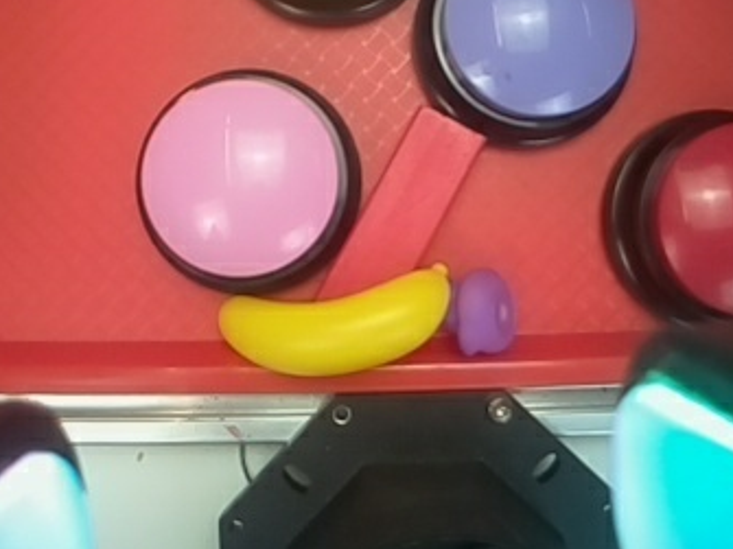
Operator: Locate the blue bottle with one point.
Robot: Not in view
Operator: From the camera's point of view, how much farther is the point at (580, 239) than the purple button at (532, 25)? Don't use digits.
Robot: Four centimetres
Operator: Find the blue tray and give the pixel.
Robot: Blue tray not found
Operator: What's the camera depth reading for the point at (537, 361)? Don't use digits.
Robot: Twenty-eight centimetres
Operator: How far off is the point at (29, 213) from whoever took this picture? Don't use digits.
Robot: Twenty-nine centimetres
